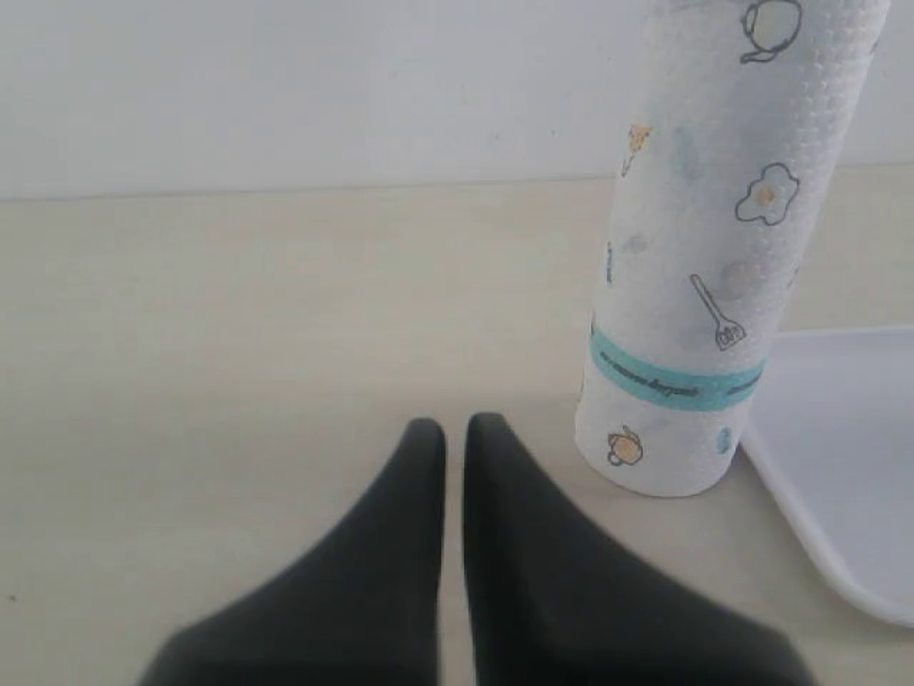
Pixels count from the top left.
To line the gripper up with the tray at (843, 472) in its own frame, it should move 18.9 cm right and 12.4 cm down.
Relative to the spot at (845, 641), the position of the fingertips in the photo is higher.
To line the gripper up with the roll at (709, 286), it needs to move 9.7 cm right.
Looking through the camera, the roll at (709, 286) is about 27.4 cm away.
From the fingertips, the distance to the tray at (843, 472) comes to 30.0 cm.
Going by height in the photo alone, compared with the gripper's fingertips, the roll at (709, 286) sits higher.
